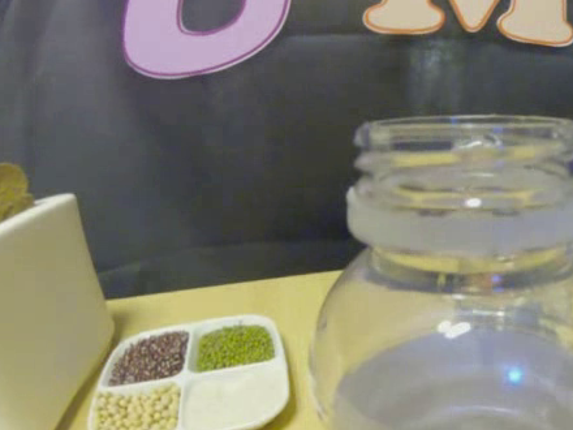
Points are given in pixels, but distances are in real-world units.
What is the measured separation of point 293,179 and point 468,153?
1.781 ft

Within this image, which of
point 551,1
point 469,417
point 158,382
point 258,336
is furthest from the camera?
point 551,1

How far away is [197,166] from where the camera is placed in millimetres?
600

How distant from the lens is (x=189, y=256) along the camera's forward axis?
0.634 m

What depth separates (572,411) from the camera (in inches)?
1.97

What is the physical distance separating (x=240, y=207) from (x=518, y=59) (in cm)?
47.0

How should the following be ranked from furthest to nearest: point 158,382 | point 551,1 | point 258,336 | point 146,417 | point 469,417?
1. point 551,1
2. point 258,336
3. point 158,382
4. point 146,417
5. point 469,417

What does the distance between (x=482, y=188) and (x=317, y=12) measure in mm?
578

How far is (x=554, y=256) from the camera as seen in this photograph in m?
0.058

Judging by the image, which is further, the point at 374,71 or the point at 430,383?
the point at 374,71

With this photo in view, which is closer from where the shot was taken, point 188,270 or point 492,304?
point 492,304

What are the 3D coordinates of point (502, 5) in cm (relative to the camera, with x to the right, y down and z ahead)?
(26.4, -37.8, 51.6)

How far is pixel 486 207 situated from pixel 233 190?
56.2cm

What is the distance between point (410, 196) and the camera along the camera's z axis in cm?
6.4

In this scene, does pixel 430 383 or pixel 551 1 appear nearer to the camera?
pixel 430 383

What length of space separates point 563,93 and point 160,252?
0.665 m

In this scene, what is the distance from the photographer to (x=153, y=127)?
590 mm

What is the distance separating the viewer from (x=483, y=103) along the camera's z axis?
555 mm

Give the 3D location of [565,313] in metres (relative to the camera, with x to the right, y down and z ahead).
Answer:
(0.045, 0.018, 0.057)

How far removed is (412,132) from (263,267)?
0.583 meters

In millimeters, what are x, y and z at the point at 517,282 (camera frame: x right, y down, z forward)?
(36, 12, 59)

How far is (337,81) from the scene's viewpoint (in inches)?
22.20

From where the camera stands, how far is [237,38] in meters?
0.555
